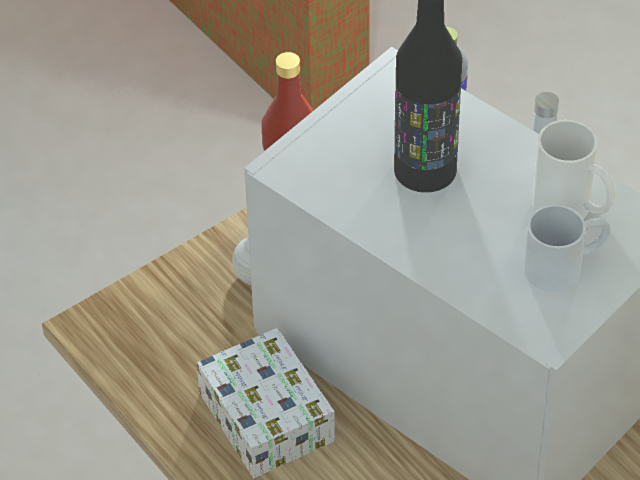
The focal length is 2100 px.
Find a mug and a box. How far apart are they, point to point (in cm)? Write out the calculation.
Mug: pixel (569, 168), depth ≈ 239.8 cm
Box: pixel (266, 402), depth ≈ 261.5 cm
Difference in the image plane ≈ 45.2 cm
Depth difference = 261.5 − 239.8 = 21.7 cm
Total distance = √(difference in the image plane² + depth difference²) = √(45.2² + 21.7²) = 50.1 cm
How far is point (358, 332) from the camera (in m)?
2.584
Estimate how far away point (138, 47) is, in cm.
447.3
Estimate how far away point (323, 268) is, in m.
2.549
